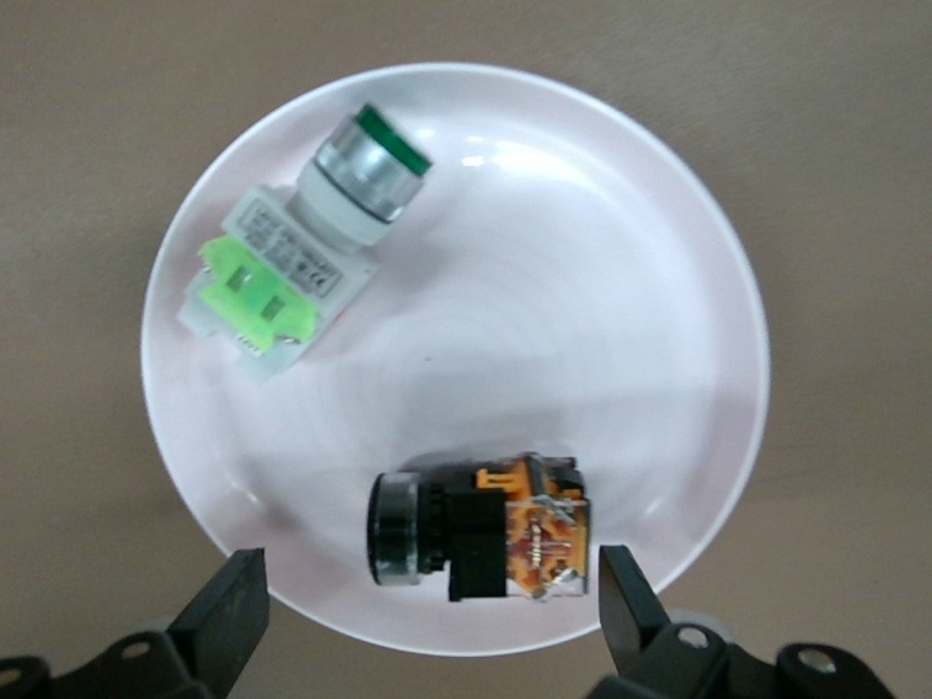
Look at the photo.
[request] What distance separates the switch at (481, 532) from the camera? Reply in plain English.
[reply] The switch at (481, 532) sits about 16.9 cm away.
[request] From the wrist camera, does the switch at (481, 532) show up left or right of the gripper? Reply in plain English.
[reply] It's right for the switch at (481, 532).
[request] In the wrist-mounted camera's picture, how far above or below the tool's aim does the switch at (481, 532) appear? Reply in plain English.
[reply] Moving 0.5 cm up aligns it.
